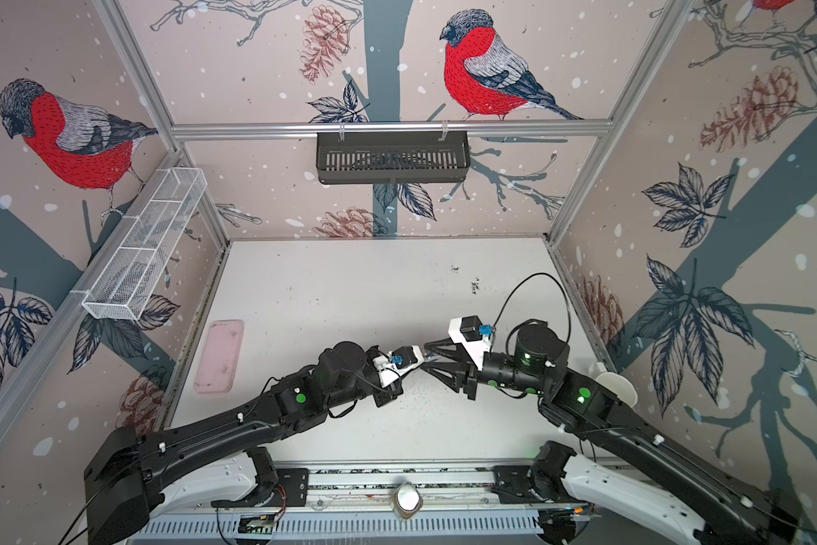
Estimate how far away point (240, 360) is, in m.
0.96
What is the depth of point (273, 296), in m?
1.10
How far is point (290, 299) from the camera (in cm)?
109.0
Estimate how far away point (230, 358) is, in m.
0.94
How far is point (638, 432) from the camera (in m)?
0.47
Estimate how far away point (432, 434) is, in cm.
83.3
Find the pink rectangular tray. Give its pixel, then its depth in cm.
(216, 371), 90.3 cm
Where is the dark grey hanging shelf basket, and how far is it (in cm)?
(342, 157), 97.3 cm
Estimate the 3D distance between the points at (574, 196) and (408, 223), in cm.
54.3
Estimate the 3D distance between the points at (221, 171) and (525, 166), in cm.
95.8
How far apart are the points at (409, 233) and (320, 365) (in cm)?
82.0
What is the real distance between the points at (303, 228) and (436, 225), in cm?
48.7
